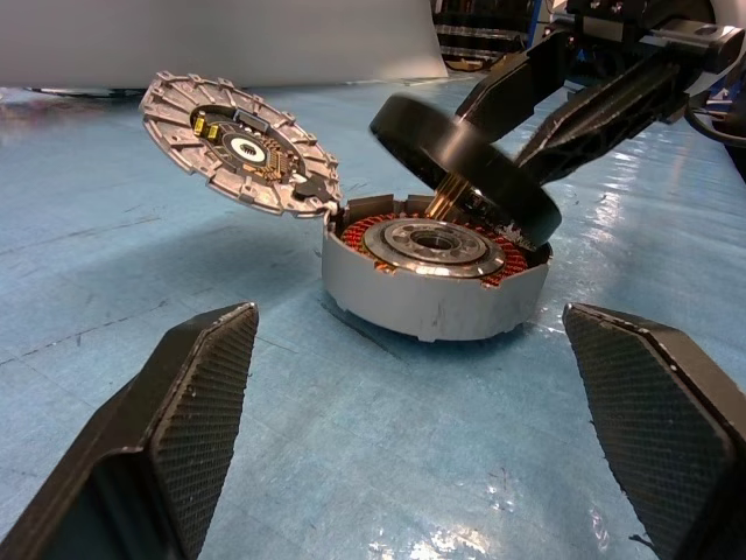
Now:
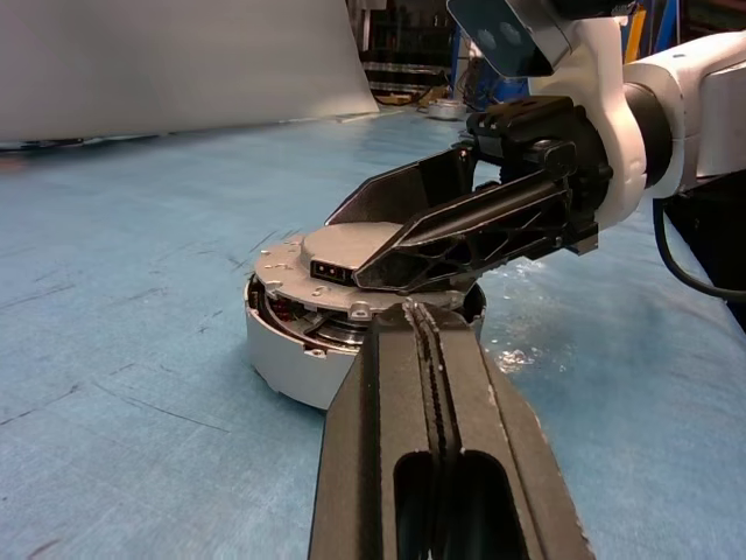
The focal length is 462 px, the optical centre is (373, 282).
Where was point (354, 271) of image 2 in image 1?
moved
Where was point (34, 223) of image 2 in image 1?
[122, 162]
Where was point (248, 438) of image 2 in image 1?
[314, 360]
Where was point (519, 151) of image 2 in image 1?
moved
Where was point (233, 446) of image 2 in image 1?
[301, 365]
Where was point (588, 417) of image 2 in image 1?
hidden
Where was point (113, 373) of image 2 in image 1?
[195, 294]
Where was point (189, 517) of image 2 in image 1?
[262, 417]
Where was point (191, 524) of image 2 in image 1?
[264, 422]
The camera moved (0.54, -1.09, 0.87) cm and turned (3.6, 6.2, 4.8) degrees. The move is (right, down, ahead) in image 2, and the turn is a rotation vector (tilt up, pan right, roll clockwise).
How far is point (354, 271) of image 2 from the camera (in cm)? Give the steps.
Same point in image 1: it moved, so can't triangulate
Depth by eye ≈ 14.8 cm
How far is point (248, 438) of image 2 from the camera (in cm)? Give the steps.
Same point in image 1: (314, 360)
Lens distortion: small
Without the rotation = (314, 360) rotated by (-3.6, -6.2, -4.8) degrees = (269, 399)
Parallax in y = 399 - 438 = -39 px
Pixels from centre = 399 - 282 = 117 px
Depth = (focal length × move down - pixels from centre × move ahead) / parallax = (462 × (-1.09) - 117 × 0.87) / (-39) = (-503.58 - 101.79) / (-39) = -605.37 / (-39) = 15.5 cm
